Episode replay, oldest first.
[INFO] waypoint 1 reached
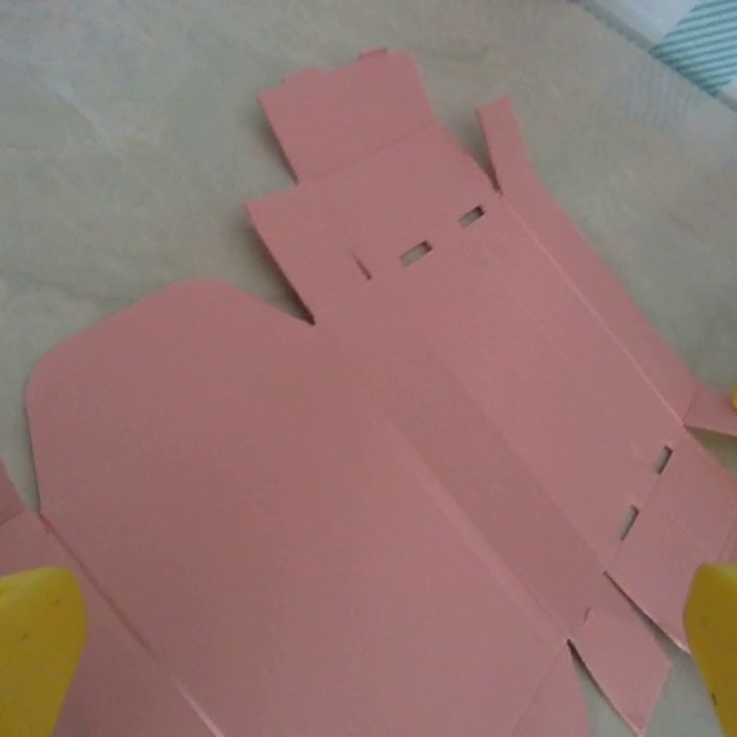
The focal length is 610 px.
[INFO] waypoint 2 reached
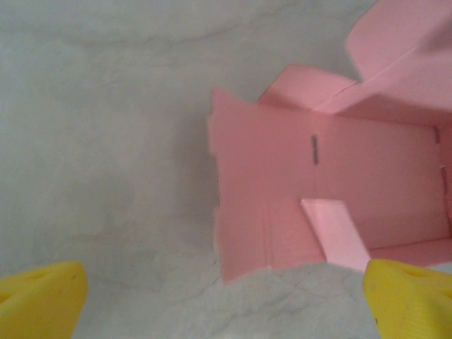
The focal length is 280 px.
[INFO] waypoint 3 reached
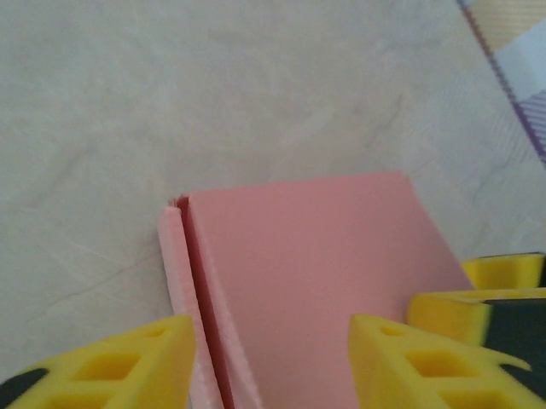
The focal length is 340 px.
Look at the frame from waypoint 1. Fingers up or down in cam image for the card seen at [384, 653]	Down
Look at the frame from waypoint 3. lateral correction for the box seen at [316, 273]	2 centimeters to the right
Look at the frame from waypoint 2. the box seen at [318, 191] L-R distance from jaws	6 centimeters to the right
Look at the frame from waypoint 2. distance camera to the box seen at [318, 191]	18 centimeters
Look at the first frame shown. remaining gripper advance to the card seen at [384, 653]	6 centimeters
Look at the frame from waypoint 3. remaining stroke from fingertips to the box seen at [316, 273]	5 centimeters
